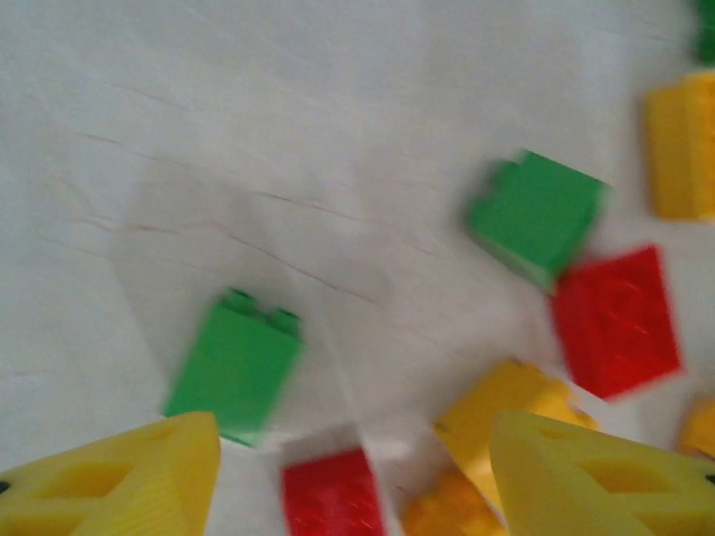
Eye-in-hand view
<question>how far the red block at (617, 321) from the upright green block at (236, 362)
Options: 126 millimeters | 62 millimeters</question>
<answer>126 millimeters</answer>
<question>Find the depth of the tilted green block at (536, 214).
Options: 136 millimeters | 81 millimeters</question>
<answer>136 millimeters</answer>
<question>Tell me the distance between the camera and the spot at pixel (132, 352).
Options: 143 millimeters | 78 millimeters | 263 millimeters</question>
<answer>143 millimeters</answer>
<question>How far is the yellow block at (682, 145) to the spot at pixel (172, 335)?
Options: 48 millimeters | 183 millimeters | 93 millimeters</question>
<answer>183 millimeters</answer>
